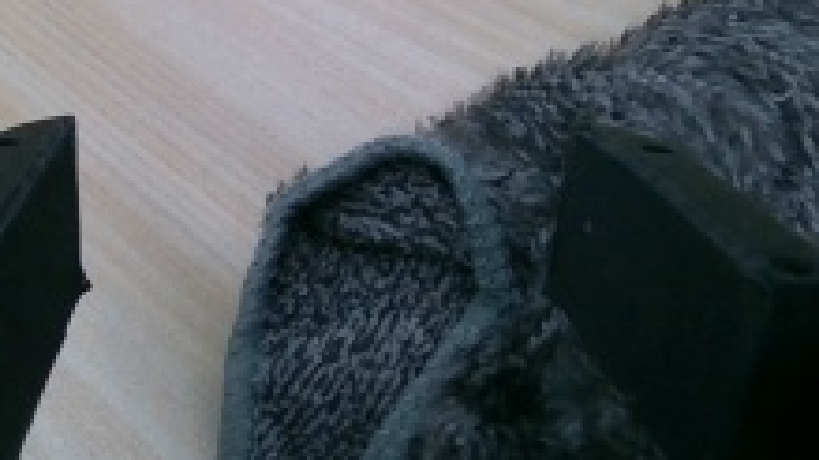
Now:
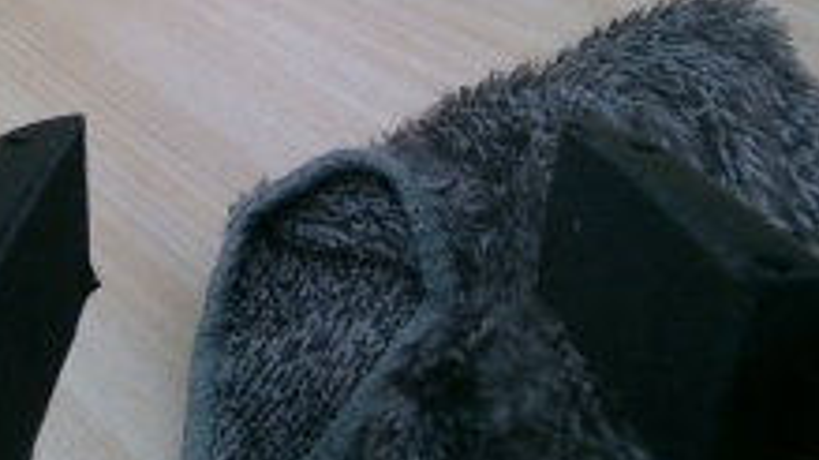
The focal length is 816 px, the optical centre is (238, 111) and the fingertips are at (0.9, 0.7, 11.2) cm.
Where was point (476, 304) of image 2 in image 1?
[535, 304]
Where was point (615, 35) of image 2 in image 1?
[687, 13]
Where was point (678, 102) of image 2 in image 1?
[758, 88]
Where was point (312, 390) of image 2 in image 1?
[356, 394]
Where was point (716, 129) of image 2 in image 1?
[800, 117]
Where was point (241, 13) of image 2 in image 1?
out of view
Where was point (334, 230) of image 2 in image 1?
[380, 222]
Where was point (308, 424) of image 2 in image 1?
[351, 431]
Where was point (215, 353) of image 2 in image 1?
[251, 353]
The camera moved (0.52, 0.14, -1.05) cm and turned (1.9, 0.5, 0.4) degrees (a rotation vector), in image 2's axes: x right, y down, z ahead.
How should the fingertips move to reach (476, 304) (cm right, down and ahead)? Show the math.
Match in image 1: (535, 304)
Lens distortion: small
Corrected for the turn = (535, 304) rotated by (-1.9, -0.5, -0.4) degrees = (531, 330)
Disparity in x = 531 - 476 = 55 px
Pixels from centre = 531 - 238 = 293 px
Depth = (focal length * move right - pixels from centre * move ahead) / disparity = (816 * 0.52 - 293 * (-1.05)) / 55 = (424.32 - (-307.65)) / 55 = 731.97 / 55 = 13.3 cm
Right of the camera = (x - centre x) * depth / focal length = (476 - 238) * 13.3 / 816 = 3.9 cm
Down from the camera = (y - centre y) * depth / focal length = (304 - 111) * 13.3 / 816 = 3.1 cm
From the fingertips = (right, down, depth) - fingertips = (3.9, 3.1, 13.3) - (0.9, 0.7, 11.2) = (3.0, 2.4, 2.1) cm
Between the fingers? no
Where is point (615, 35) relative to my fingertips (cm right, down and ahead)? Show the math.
Match in image 1: (687, 13)
Lens distortion: small
Corrected for the turn = (687, 13) rotated by (-1.9, -0.5, -0.4) degrees = (676, 38)
Disparity in x = 676 - 615 = 61 px
Pixels from centre = 676 - 238 = 438 px
Depth = (focal length * move right - pixels from centre * move ahead) / disparity = (816 * 0.52 - 438 * (-1.05)) / 61 = (424.32 - (-459.9)) / 61 = 884.22 / 61 = 14.5 cm
Right of the camera = (x - centre x) * depth / focal length = (615 - 238) * 14.5 / 816 = 6.7 cm
Down from the camera = (y - centre y) * depth / focal length = (35 - 111) * 14.5 / 816 = -1.4 cm
From the fingertips = (right, down, depth) - fingertips = (6.7, -1.4, 14.5) - (0.9, 0.7, 11.2) = (5.8, -2.1, 3.3) cm
Between the fingers? no
